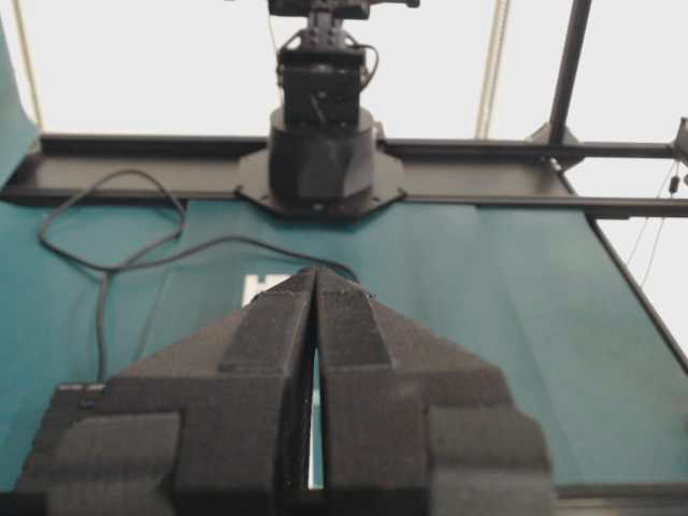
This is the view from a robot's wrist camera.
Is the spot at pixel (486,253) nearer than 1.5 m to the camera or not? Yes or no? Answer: Yes
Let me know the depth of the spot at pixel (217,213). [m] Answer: 0.748 m
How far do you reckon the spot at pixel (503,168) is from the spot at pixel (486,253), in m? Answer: 0.212 m
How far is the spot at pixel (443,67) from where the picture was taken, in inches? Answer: 41.7 in
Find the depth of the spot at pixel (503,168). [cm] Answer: 87.1 cm
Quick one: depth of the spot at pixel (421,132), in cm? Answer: 105.7 cm
